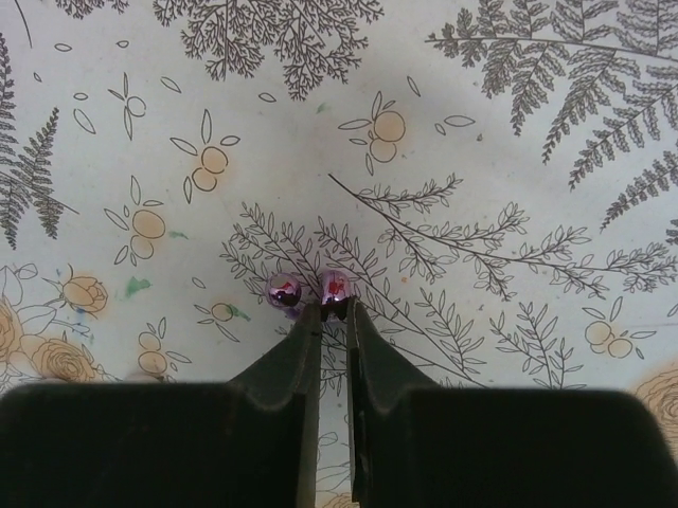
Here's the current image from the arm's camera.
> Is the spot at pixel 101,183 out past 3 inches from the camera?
yes
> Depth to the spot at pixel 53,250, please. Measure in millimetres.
163 millimetres
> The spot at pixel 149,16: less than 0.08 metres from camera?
no
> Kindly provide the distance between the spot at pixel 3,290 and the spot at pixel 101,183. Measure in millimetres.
70 millimetres
